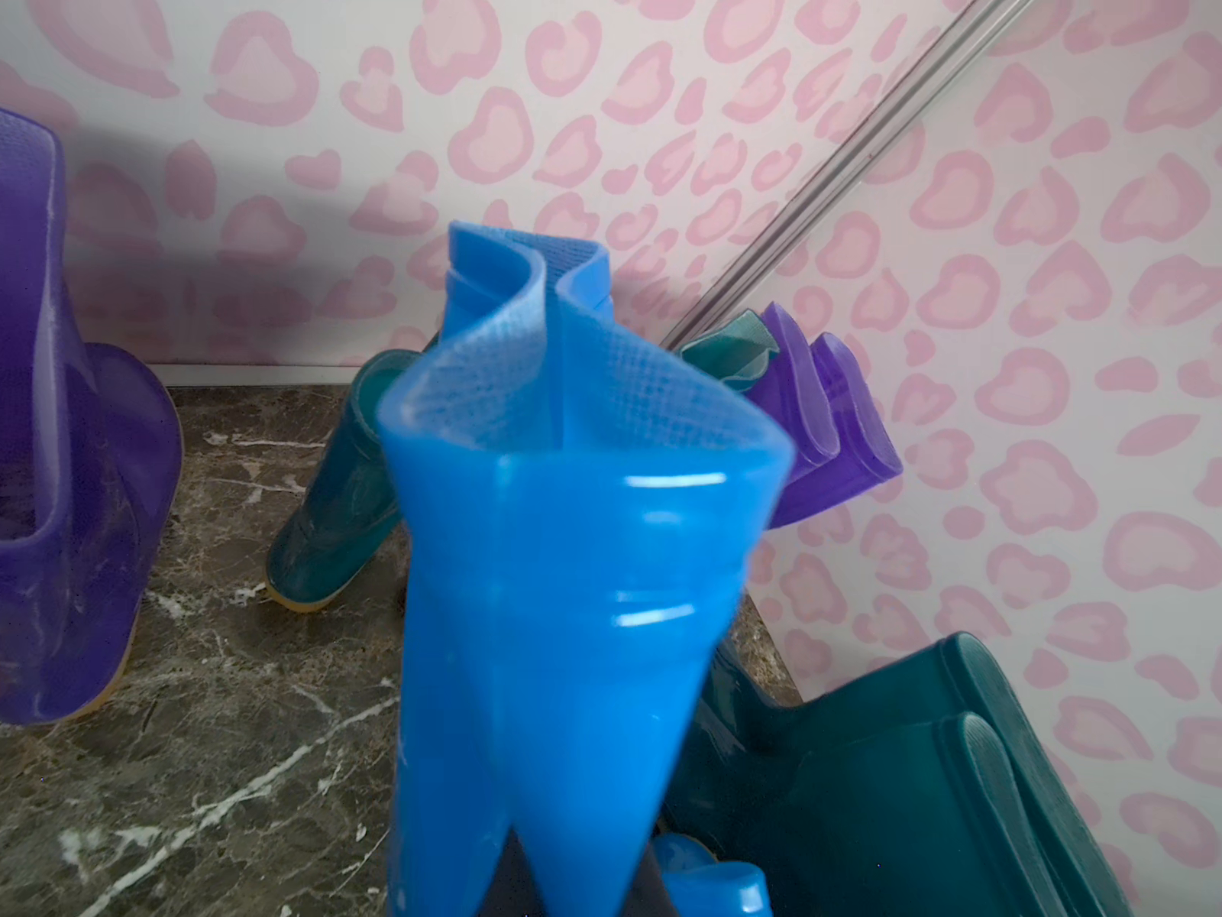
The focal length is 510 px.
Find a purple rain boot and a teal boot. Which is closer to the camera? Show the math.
Purple rain boot: at (48, 437), depth ≈ 13.5 cm
Teal boot: at (308, 571), depth ≈ 32.2 cm
Comparison: 13.5 < 32.2
Closer to the camera: purple rain boot
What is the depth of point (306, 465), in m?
0.449
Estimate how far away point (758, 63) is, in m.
0.450
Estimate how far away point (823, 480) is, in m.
0.459
